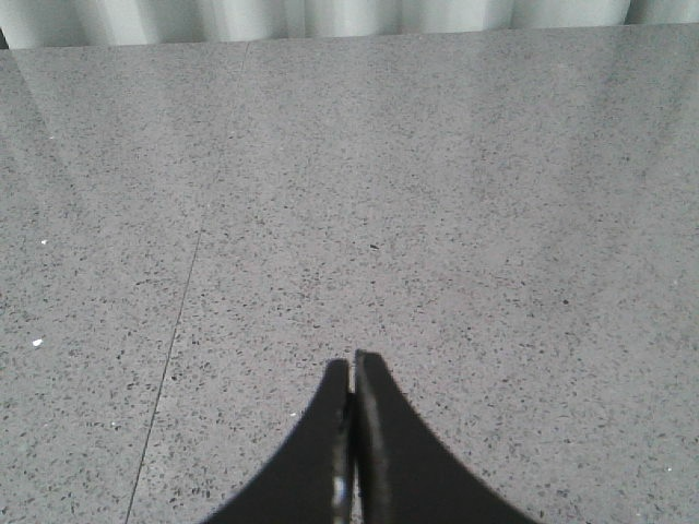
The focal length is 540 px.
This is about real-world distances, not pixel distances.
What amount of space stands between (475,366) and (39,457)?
22.7 centimetres

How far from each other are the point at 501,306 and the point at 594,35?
440mm

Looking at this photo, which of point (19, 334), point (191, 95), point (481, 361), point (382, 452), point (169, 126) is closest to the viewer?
point (382, 452)

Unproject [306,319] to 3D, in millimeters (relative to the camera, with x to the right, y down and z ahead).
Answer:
(-24, 42, 324)

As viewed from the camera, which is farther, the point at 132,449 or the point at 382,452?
the point at 132,449

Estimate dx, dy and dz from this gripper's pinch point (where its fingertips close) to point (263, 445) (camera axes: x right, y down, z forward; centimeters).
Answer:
(-4.4, 6.5, 15.0)

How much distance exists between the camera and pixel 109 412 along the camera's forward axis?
28.2 cm

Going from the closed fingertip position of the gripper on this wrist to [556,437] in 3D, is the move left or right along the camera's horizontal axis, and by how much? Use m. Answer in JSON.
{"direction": "right", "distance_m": 0.101}

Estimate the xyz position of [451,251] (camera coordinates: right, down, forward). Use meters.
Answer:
(0.072, 0.002, 0.365)

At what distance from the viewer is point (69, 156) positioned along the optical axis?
45.8 centimetres

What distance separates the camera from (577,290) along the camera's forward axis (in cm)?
33.6

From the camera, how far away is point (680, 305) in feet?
1.07

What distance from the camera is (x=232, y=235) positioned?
15.02 inches

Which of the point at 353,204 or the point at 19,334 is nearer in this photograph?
the point at 19,334

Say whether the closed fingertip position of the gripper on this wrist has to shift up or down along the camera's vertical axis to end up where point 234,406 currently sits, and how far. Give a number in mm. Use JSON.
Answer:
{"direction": "down", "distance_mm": 51}

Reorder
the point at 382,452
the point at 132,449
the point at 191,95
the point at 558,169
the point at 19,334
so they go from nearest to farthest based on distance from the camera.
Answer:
the point at 382,452 < the point at 132,449 < the point at 19,334 < the point at 558,169 < the point at 191,95

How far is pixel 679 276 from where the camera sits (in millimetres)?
344

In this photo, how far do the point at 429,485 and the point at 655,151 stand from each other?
0.46 meters

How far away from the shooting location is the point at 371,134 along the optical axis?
47.4cm

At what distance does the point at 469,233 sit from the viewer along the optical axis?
37.8 centimetres

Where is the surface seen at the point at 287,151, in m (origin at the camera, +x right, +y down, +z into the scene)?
(-0.050, -0.084, 0.458)

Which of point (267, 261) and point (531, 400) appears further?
point (267, 261)

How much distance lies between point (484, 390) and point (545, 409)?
31 mm

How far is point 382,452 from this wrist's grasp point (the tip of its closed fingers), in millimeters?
40

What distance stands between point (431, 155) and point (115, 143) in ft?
0.90

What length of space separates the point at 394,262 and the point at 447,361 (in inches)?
3.26

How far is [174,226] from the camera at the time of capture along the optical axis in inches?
15.35
